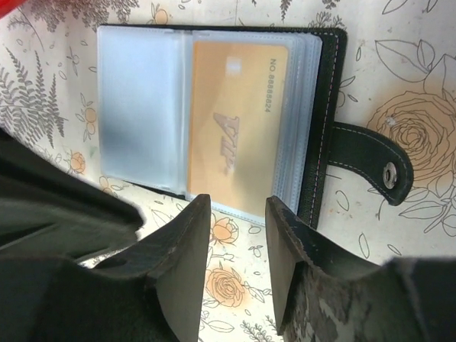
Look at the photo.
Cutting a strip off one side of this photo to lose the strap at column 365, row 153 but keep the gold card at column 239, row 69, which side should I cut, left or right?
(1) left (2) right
(2)
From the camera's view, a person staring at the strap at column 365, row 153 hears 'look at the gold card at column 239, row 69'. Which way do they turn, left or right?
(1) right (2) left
(2)
